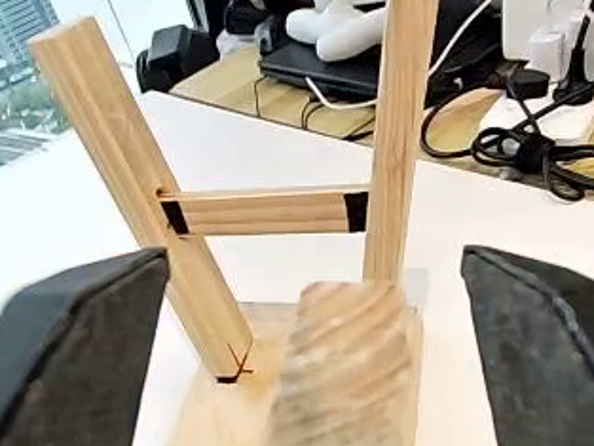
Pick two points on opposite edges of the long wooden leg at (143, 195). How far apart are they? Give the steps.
True size ≈ 22.0 cm
Endpoints: (58, 26), (234, 376)
Size in pixels = √((234 - 58)² + (376 - 26)²) = 392 px
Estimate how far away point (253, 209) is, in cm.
29.7
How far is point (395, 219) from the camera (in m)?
0.278
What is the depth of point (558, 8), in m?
0.545
